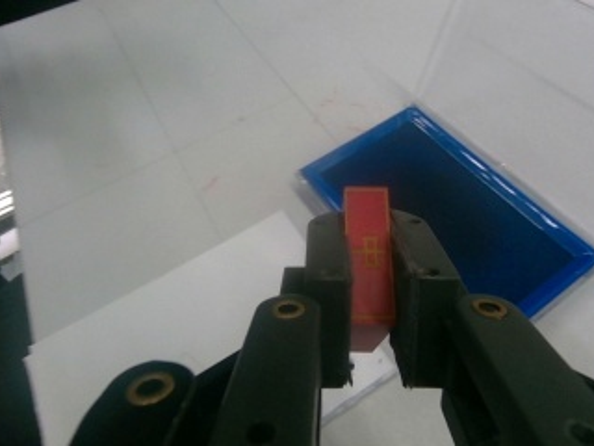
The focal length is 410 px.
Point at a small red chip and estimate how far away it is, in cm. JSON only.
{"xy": [368, 222], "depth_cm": 9.6}
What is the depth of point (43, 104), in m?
0.309
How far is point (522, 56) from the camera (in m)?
0.285
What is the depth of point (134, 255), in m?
0.229
